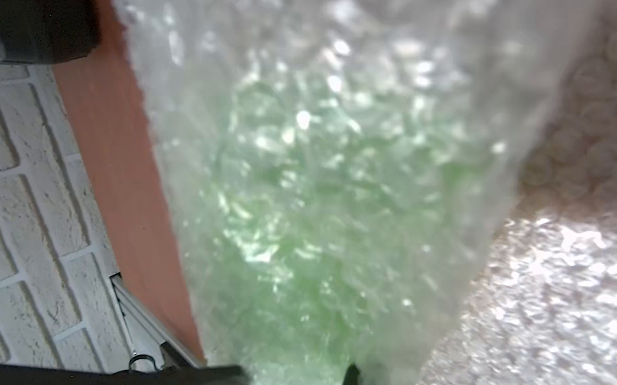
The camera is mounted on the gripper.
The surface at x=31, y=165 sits 60.6 cm from the camera.
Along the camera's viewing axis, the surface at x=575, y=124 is 8.5 cm out.
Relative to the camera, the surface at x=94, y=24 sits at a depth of 35.4 cm.
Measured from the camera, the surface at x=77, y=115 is 50.4 cm away.
